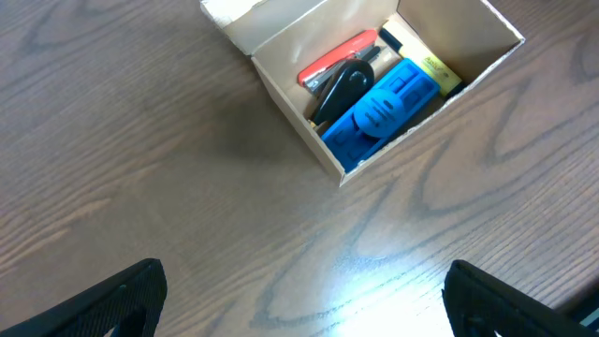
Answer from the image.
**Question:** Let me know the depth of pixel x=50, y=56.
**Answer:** 40.4 centimetres

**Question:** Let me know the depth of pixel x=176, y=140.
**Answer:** 36.7 centimetres

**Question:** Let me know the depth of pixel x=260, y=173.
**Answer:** 35.1 centimetres

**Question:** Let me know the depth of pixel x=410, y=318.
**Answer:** 31.2 centimetres

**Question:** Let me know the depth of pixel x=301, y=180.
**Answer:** 34.6 centimetres

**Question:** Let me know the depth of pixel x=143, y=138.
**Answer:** 37.2 centimetres

